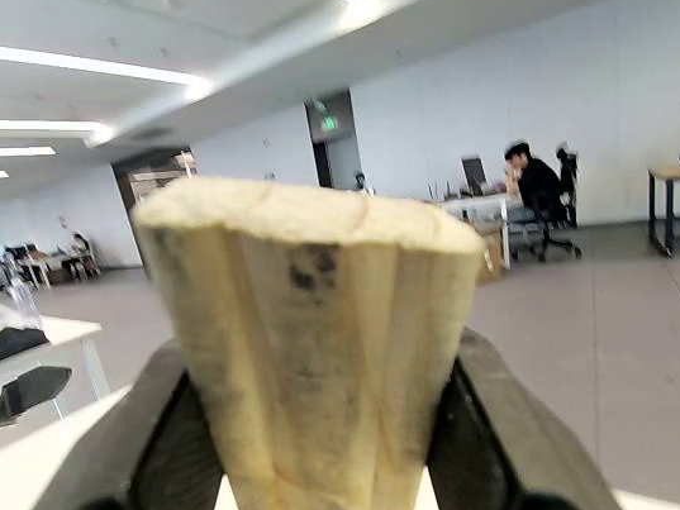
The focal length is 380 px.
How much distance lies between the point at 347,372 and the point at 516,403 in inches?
1.07

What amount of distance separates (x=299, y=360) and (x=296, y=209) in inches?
0.93

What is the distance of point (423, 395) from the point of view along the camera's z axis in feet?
0.210

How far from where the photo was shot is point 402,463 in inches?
2.74

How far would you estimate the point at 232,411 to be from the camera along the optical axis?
64 mm

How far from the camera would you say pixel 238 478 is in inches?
2.82

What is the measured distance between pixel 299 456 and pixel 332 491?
0.011 metres

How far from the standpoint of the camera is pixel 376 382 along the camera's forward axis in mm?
61

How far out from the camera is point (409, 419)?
0.214ft

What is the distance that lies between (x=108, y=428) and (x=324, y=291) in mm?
39

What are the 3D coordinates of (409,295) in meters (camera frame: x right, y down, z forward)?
(0.010, 0.006, 0.057)

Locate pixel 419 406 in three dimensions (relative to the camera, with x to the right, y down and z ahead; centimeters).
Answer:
(1.4, 2.6, 6.5)

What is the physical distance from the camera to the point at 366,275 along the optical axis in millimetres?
55

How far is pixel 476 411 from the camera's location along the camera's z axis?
59mm

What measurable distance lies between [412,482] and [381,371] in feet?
0.098

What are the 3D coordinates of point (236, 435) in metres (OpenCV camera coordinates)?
(-0.019, 0.033, 0.067)

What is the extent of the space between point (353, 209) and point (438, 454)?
5.0 cm

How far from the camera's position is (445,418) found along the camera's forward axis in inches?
2.67
